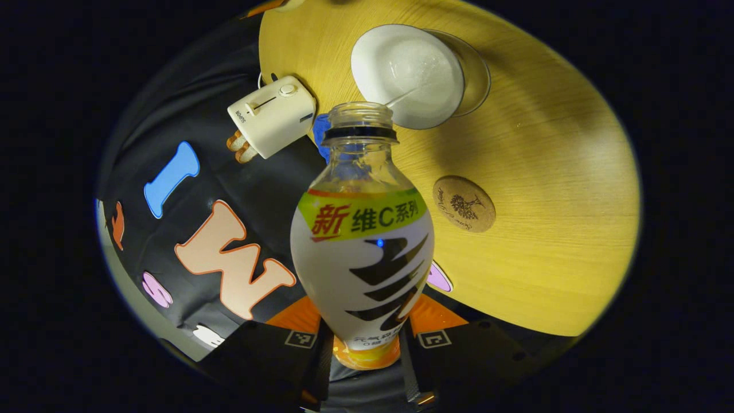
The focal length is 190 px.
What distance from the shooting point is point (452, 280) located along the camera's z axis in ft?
1.661

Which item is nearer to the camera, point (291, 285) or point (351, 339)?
point (351, 339)

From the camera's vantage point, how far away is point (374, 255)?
0.064 m

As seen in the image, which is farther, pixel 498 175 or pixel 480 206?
pixel 480 206

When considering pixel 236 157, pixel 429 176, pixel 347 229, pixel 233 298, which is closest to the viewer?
pixel 347 229

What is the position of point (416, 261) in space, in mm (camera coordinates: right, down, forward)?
(19, 24, 71)

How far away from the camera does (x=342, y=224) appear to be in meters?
0.065

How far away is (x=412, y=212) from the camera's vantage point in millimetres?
74

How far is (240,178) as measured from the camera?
49.3 centimetres

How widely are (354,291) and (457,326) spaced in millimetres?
61

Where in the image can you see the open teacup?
(408, 74)

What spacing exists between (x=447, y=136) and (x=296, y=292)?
69.4cm

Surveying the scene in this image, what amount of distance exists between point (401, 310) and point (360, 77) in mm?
199

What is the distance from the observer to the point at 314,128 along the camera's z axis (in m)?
0.368

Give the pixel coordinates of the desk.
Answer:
[545, 189]

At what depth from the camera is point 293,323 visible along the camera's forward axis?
3.12 inches

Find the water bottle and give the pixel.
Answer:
(362, 252)

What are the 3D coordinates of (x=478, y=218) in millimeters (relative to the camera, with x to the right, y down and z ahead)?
(160, 15, 239)

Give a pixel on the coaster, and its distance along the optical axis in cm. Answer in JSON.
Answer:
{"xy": [464, 203], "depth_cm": 24.2}

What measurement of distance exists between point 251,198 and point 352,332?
59.0 centimetres

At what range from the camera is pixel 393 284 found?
0.067 metres
